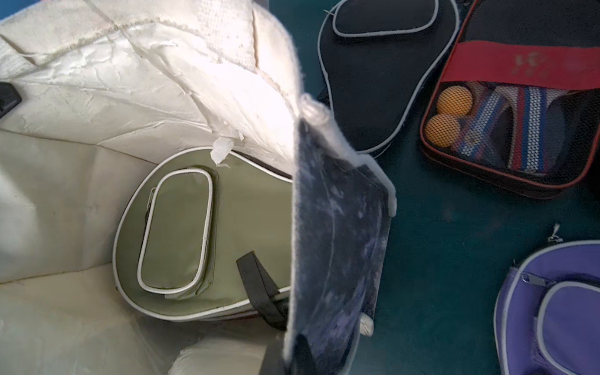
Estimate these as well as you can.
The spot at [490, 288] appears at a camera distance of 33.5 centimetres.
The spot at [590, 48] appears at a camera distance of 36.4 centimetres.
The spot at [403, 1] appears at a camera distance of 44.7 centimetres.
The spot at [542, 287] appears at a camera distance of 31.1 centimetres.
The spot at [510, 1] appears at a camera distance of 41.2 centimetres.
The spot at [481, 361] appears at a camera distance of 31.6 centimetres.
